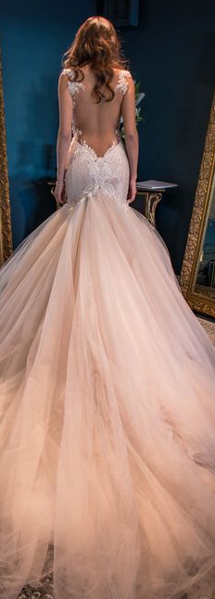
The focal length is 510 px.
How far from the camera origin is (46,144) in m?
4.30

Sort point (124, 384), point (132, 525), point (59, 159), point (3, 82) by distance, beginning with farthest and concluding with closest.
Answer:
1. point (3, 82)
2. point (59, 159)
3. point (124, 384)
4. point (132, 525)

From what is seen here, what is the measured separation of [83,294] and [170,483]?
0.81 m

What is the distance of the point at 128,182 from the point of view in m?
2.58

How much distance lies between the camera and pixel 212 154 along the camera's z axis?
3566 millimetres

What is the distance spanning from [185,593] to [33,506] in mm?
530

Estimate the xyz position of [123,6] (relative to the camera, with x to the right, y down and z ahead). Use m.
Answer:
(0.13, -2.37, 4.08)

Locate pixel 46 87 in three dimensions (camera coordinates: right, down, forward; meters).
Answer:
(-0.50, -1.74, 4.15)

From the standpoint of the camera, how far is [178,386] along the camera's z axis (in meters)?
2.11

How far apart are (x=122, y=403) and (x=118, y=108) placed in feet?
4.53

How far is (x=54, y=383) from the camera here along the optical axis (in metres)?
2.00

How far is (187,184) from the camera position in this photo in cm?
404

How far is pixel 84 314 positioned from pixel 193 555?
0.95 m

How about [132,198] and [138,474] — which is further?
[132,198]

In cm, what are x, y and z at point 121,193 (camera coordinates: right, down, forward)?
(7, -52, 250)

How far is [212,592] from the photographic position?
144cm

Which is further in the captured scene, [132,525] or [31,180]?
[31,180]

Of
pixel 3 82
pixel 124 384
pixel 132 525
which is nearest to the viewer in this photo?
pixel 132 525

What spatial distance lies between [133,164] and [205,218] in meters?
1.26

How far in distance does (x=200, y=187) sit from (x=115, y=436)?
2409mm

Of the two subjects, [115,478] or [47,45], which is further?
[47,45]

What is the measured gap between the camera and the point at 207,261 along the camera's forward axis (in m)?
3.74

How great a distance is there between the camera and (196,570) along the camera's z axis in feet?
4.81
